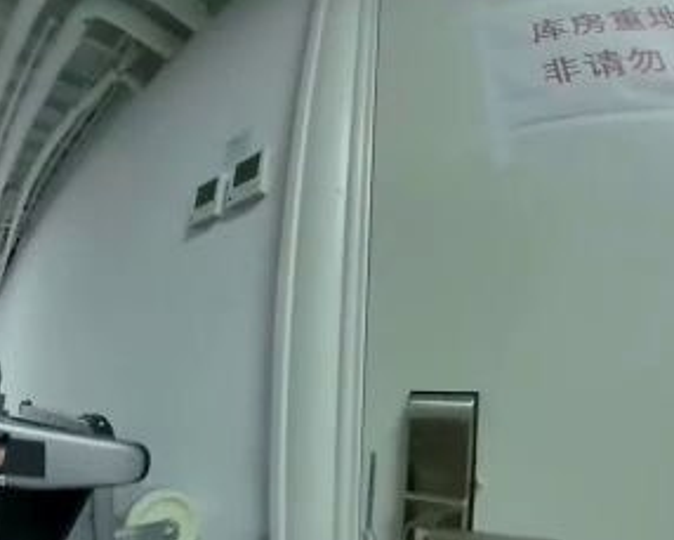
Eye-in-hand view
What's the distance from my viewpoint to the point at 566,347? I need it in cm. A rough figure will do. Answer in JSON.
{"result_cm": 27}
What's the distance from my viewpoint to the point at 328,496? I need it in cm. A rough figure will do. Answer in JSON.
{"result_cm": 34}
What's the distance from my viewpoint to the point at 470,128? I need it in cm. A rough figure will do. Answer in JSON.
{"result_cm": 41}
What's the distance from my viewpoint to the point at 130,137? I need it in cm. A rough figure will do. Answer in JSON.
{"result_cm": 118}
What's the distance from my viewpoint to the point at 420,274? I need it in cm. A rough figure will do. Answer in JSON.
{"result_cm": 38}
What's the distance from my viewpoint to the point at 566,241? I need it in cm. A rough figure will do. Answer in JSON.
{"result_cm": 31}
